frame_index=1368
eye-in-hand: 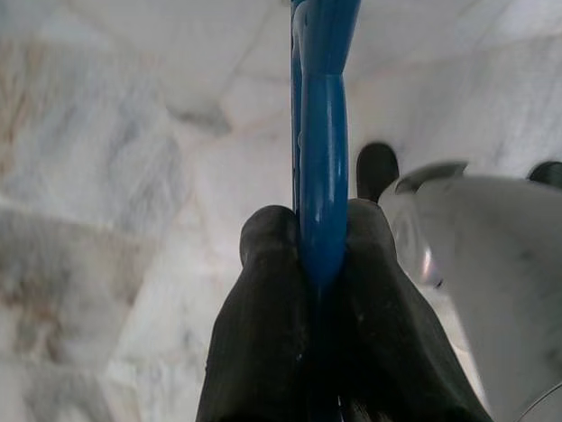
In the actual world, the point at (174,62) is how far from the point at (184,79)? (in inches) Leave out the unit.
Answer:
1.2
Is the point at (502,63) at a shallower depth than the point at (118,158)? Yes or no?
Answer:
Yes
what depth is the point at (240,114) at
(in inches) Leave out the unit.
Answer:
24.3
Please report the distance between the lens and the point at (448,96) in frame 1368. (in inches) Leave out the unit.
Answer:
22.9
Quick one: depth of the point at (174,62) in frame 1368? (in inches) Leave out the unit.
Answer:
24.1
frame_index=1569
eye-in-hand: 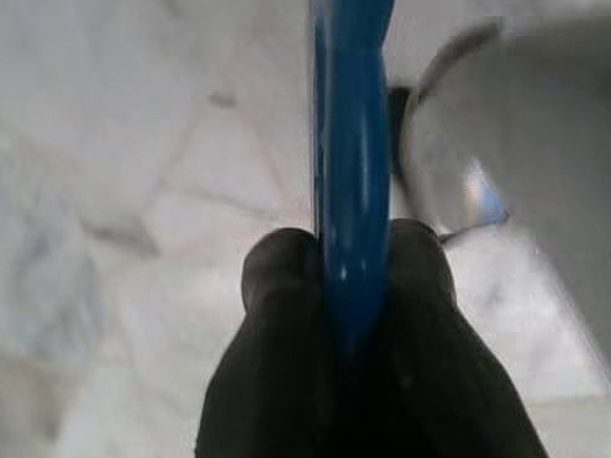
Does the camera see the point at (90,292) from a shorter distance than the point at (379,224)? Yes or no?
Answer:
No
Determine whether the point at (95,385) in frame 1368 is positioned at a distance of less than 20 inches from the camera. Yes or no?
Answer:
No
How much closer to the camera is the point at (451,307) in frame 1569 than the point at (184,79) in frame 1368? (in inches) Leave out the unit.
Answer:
21.6
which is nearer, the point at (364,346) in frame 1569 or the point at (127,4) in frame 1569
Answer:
point at (364,346) in frame 1569
